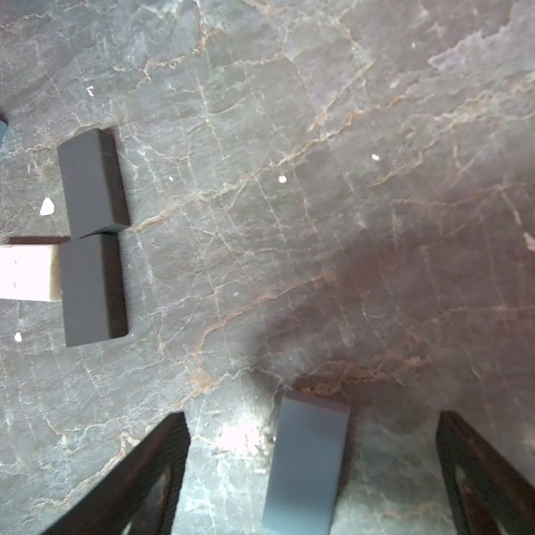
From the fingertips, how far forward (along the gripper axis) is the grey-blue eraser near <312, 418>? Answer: Approximately 10 millimeters.
